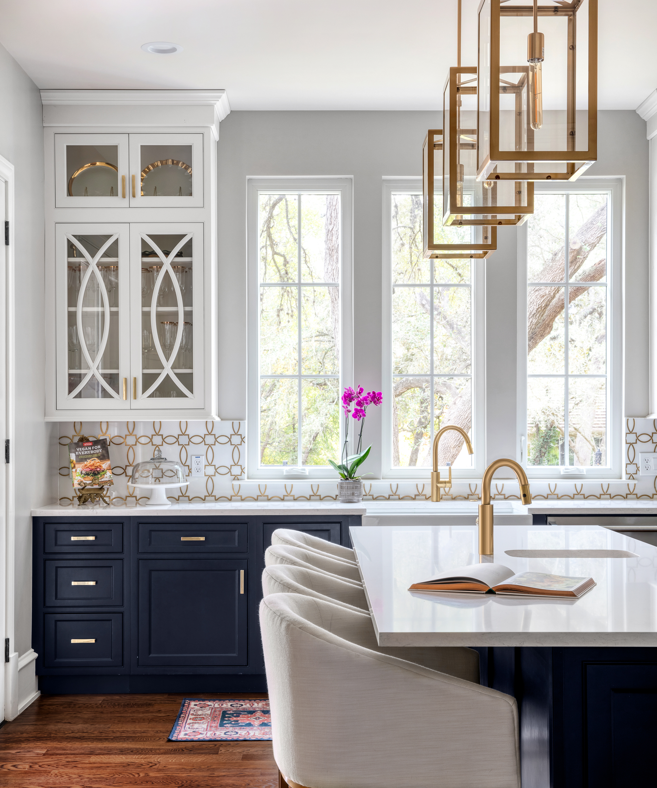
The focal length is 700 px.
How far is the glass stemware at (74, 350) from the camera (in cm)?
362.9
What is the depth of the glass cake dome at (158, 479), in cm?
362.7
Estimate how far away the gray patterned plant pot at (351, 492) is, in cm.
363.9
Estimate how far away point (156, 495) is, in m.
3.600
